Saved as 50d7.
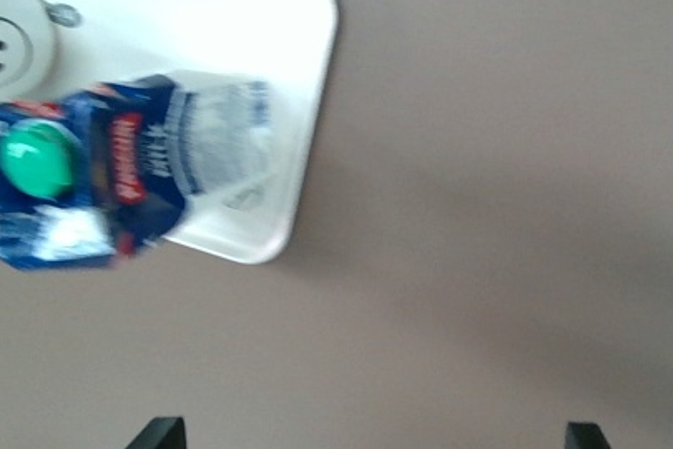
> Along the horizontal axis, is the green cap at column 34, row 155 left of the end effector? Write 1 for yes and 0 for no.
1
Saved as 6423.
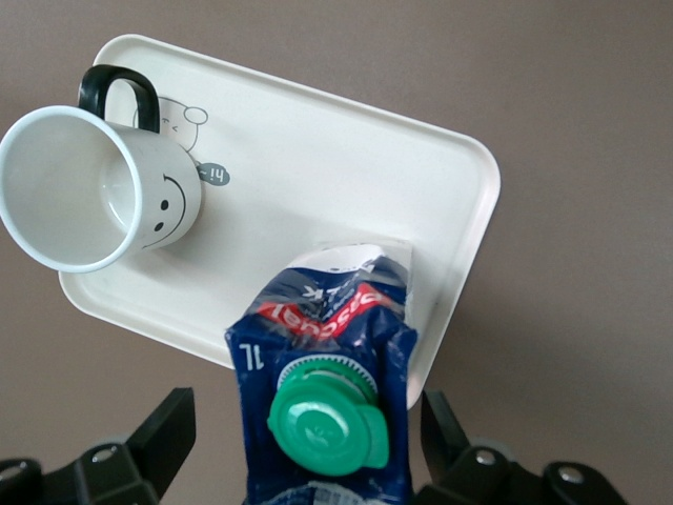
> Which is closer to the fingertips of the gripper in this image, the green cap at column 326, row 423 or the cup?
The green cap
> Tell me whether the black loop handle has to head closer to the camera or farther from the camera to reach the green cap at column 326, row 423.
Closer
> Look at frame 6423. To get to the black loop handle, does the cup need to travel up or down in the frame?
Up
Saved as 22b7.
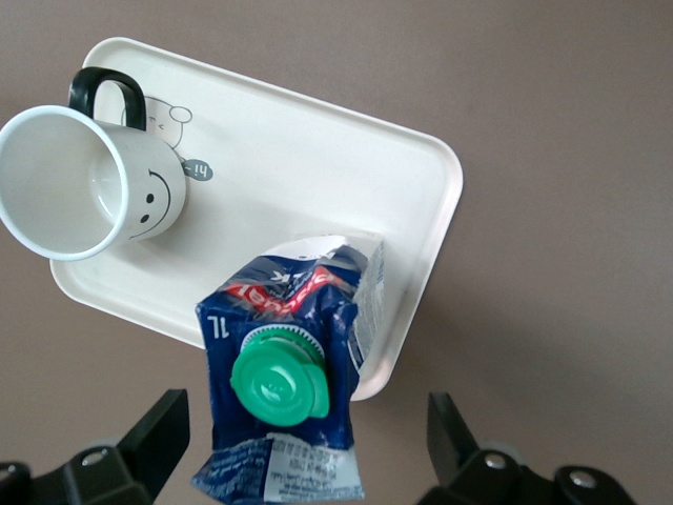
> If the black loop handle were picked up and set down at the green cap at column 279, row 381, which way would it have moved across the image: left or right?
Right
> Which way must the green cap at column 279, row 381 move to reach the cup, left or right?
Left
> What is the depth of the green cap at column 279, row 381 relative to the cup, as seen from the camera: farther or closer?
Closer
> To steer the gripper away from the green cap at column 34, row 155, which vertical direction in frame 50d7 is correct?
Down
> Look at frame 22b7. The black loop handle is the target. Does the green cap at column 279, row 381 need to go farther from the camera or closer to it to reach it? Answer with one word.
Farther
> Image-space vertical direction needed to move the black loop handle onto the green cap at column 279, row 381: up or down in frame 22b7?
Down
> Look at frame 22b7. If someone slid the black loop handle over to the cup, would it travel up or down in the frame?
Down
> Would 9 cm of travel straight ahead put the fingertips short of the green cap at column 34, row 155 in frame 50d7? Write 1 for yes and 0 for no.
1
